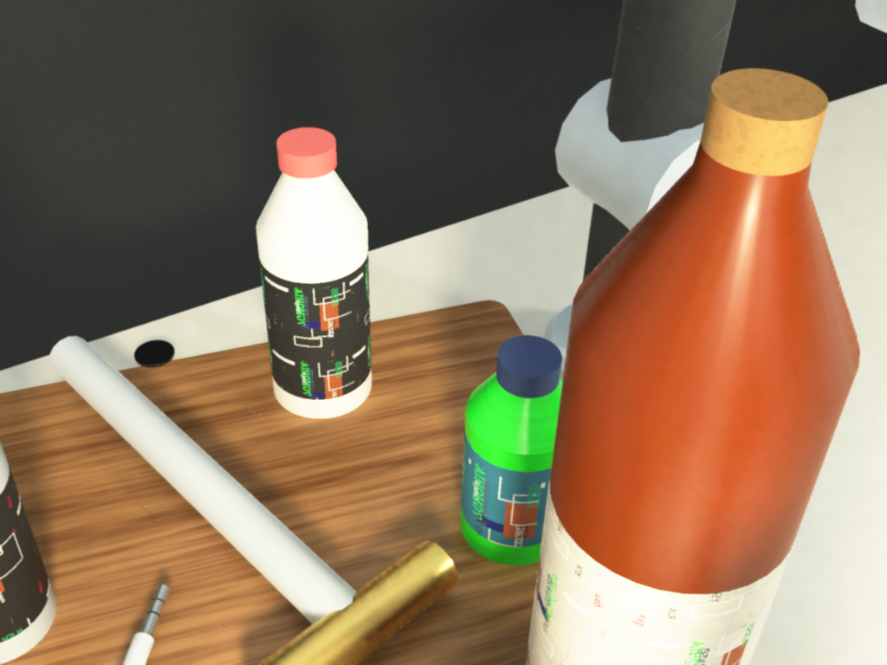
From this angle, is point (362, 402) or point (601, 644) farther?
point (362, 402)

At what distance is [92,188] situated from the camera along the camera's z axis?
3.108 ft

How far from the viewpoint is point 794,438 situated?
11.78 inches

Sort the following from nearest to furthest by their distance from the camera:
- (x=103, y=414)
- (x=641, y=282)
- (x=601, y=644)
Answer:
(x=641, y=282), (x=601, y=644), (x=103, y=414)

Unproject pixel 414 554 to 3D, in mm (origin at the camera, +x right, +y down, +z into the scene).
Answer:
(-14, 109, 512)

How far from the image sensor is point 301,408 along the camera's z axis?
2.021 ft

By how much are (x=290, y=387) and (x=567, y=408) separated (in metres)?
0.301

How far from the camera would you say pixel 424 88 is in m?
1.084

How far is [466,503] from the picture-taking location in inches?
21.06

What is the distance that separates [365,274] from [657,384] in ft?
1.003

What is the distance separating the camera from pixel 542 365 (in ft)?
1.576

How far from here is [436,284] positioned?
0.725 meters

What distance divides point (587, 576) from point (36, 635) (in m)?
0.285

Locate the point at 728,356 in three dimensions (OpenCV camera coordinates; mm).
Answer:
(78, 7, 287)

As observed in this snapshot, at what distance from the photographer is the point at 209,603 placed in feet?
1.697

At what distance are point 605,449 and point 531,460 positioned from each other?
6.74 inches

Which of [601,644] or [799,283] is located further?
[601,644]
